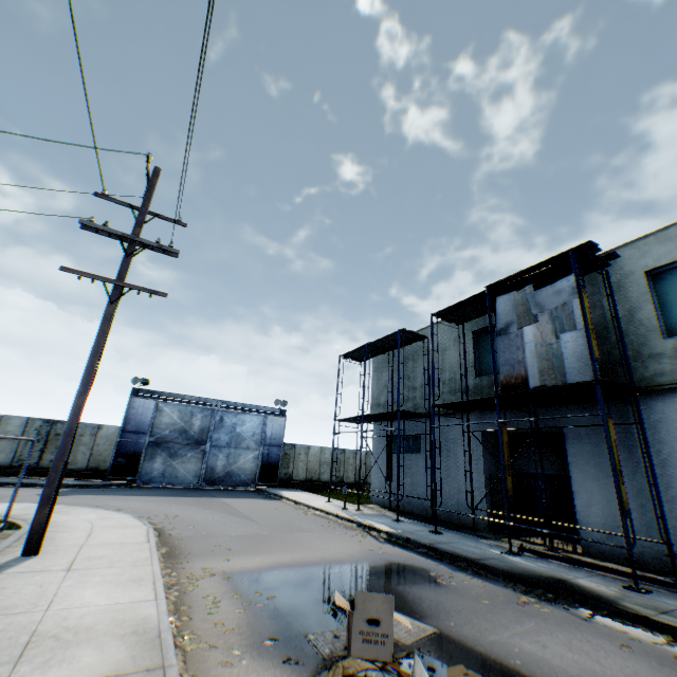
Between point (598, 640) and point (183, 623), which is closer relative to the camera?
point (183, 623)

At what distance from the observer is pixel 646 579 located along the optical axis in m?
7.97

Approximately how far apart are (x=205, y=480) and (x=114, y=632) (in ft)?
73.9

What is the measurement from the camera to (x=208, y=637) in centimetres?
461

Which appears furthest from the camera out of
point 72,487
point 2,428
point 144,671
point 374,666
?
point 2,428

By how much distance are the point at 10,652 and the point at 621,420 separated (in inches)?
571

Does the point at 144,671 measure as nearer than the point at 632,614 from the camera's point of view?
Yes

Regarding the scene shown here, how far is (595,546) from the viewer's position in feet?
35.0

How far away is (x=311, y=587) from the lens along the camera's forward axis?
6.71m

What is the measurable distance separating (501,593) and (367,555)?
11.5ft

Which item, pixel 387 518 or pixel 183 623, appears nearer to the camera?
pixel 183 623

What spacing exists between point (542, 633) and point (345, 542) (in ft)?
21.0

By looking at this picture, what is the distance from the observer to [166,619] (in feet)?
15.0

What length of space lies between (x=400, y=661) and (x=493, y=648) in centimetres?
155

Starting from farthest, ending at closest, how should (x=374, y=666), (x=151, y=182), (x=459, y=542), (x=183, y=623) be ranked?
(x=459, y=542)
(x=151, y=182)
(x=183, y=623)
(x=374, y=666)

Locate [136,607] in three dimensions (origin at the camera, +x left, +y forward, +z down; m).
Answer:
(2.89, 4.85, 3.86)

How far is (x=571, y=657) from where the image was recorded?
4.82 meters

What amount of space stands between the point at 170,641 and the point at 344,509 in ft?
45.6

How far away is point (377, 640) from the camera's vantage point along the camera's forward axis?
4230mm

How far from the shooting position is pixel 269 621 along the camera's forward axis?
5.19 m

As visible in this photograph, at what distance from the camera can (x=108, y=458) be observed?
72.7 ft

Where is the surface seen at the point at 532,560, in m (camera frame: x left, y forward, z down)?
(-5.45, 9.50, 6.22)

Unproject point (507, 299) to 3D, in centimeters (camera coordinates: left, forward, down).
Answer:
(-617, 1238, -141)
